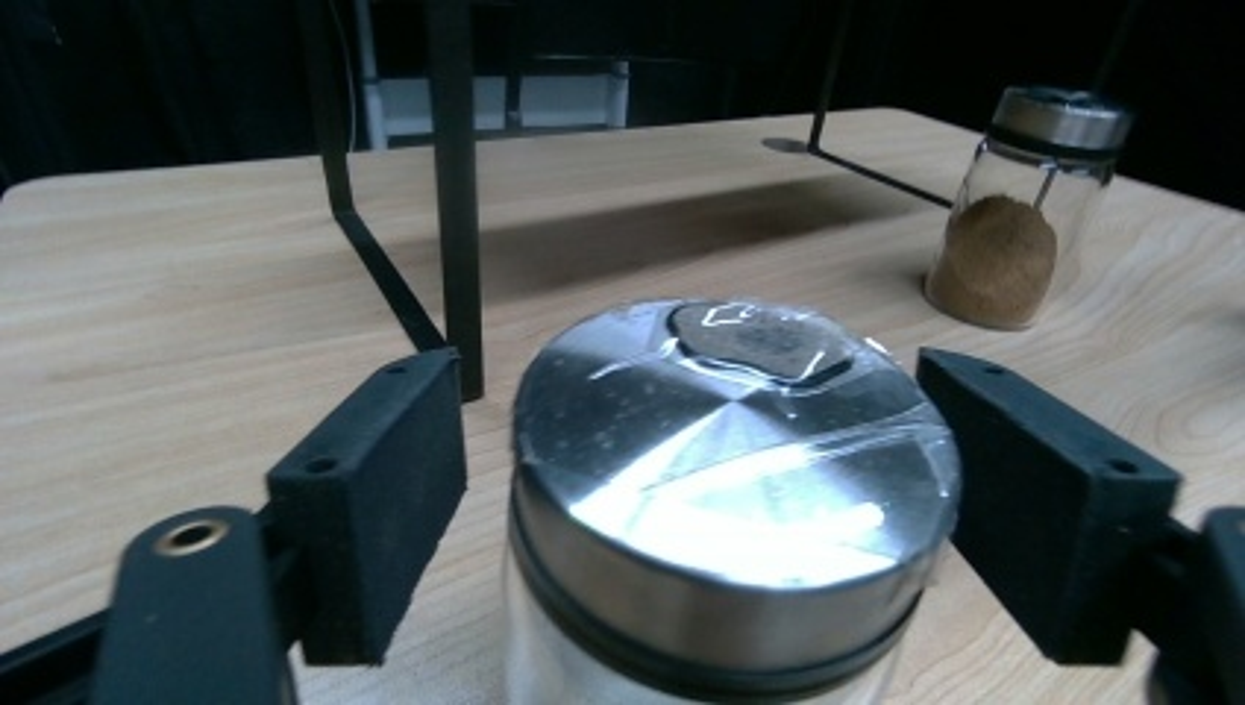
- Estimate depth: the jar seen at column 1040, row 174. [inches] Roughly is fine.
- around 10 in
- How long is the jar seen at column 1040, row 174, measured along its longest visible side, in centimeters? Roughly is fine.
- around 9 cm
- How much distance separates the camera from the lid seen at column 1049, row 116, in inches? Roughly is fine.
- around 10 in
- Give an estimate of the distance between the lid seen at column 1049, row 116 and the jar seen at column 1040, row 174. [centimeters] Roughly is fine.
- around 2 cm
